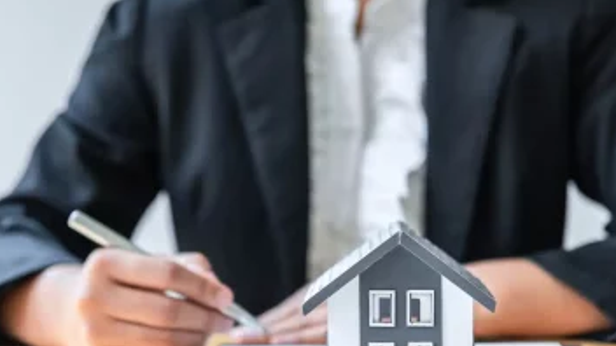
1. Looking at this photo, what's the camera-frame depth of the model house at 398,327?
approximately 765 mm
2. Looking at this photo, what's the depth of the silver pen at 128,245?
approximately 954 mm
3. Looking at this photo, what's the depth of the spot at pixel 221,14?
approximately 1227 mm
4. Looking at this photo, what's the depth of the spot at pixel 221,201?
approximately 1238 mm
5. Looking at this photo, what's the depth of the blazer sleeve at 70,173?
approximately 1185 mm
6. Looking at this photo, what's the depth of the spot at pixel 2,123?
approximately 1643 mm
